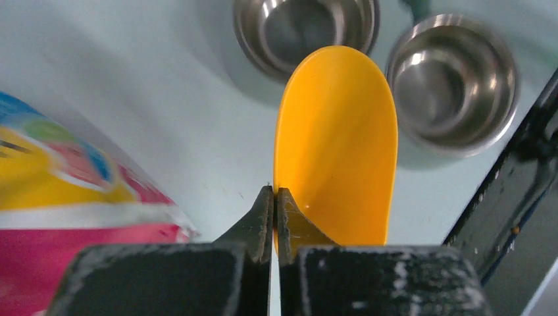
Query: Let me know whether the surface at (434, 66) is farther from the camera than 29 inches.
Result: No.
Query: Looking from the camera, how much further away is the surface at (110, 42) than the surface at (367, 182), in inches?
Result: ~5.1 inches.
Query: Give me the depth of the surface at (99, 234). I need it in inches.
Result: ~6.0 inches.
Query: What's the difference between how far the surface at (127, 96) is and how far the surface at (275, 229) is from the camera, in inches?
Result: ~7.3 inches.
